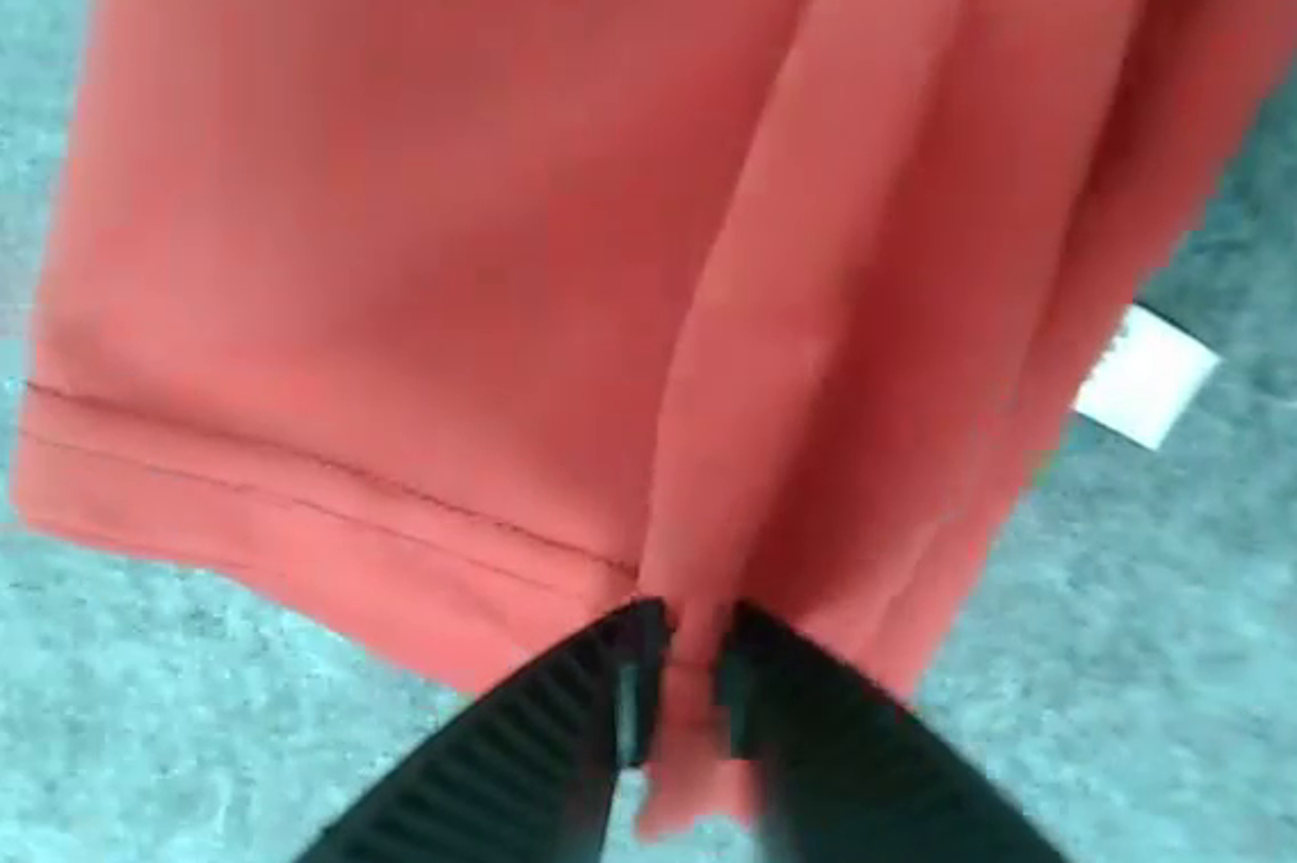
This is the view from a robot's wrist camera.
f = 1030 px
Operator: Direction check: does moving the red cloth seen at 530,265 to the small white tag mean going left or right in the image?
Robot: Right
Operator: Is the small white tag too wide to grasp if the fingers open to 0.03 meters?
Robot: No
